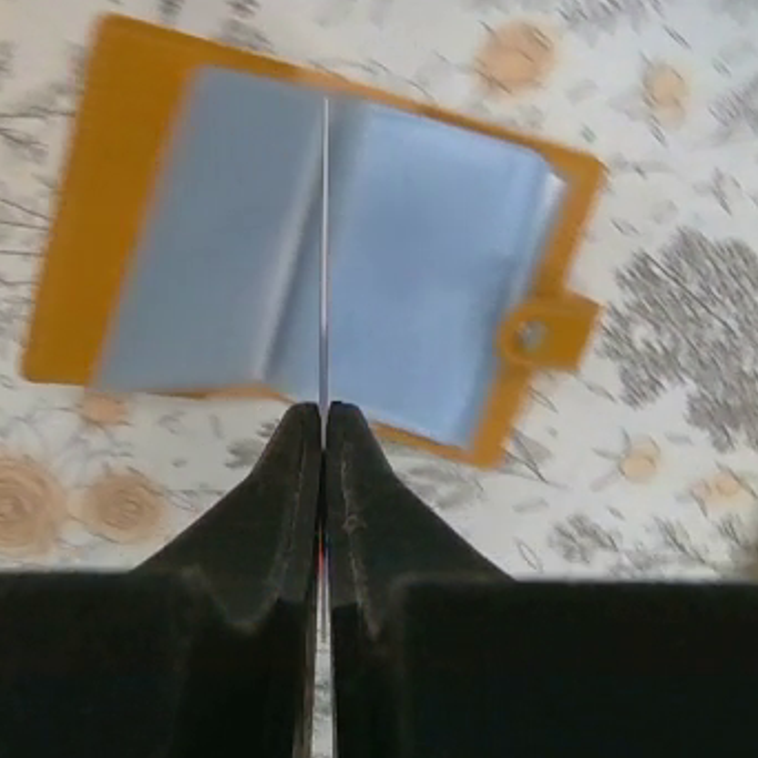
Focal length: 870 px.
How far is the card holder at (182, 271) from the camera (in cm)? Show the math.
Actual size: about 15.5 cm
Edge pixels: (62, 195), (594, 314)
Size in the image = sqrt((594 - 62)^2 + (314 - 195)^2) = 545 px
Depth = focal length * actual size / size in the image = 870 * 15.5 / 545 = 24.7 cm
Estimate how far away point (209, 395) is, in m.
0.29
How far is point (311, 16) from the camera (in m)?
0.26
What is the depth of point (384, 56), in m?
0.26
